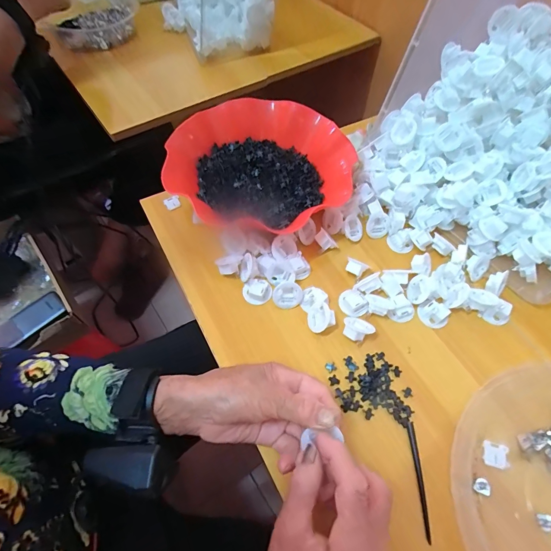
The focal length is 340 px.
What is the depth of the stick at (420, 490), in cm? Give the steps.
Opposite edges: (408, 420), (431, 544)
Real size ~ 10.9 cm
Size in pixels = sqrt((431 - 408)**2 + (544 - 420)**2) = 126 px
Depth = focal length * real size / size in pixels = 340 * 10.9 / 126 = 29.4 cm
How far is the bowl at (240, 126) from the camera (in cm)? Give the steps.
Opposite edges: (163, 164), (355, 164)
Real size ~ 24.7 cm
Size in pixels = 355 - 163 = 192 px
Depth = focal length * real size / size in pixels = 340 * 24.7 / 192 = 43.7 cm
